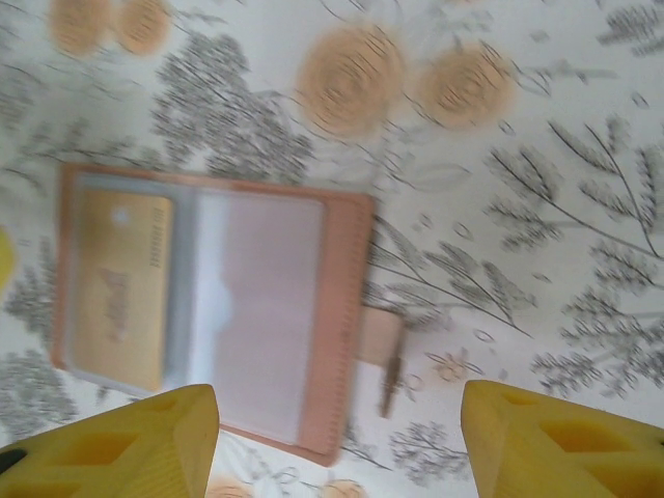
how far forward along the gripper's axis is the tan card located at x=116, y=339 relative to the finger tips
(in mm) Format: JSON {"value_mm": 89}
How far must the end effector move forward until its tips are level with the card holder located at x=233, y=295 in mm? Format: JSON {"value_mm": 79}
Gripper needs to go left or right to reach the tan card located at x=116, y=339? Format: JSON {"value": "left"}
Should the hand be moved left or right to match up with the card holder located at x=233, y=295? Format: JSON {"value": "left"}
